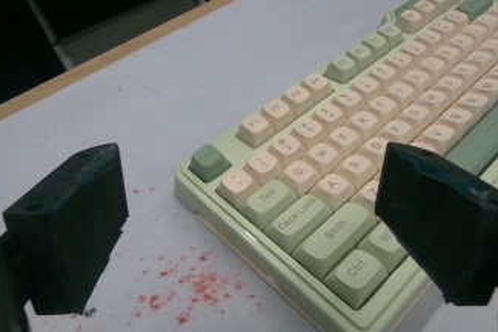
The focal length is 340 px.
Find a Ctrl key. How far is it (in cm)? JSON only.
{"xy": [357, 275], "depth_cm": 13.9}
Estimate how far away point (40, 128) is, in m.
0.335
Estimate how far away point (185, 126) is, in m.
0.288
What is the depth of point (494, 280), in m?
0.071
